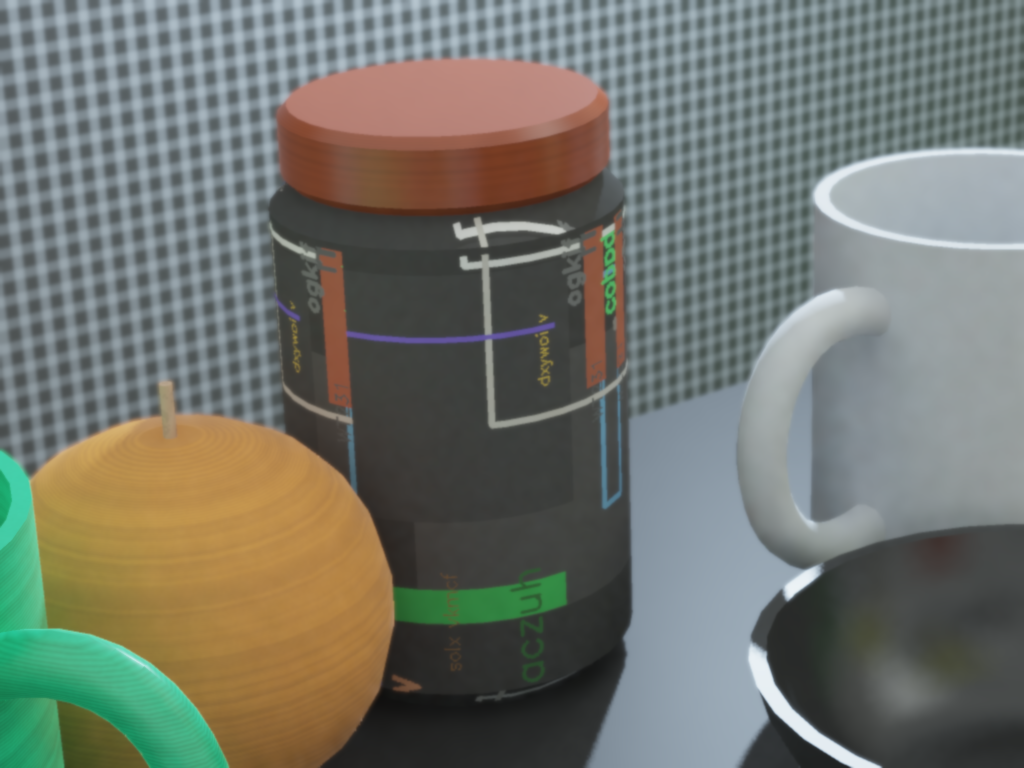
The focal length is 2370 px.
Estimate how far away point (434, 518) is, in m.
0.450
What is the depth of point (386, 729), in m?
0.464
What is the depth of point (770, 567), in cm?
52.6
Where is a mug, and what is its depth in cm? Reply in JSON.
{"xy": [898, 360], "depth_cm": 47.6}
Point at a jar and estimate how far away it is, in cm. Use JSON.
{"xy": [465, 358], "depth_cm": 43.9}
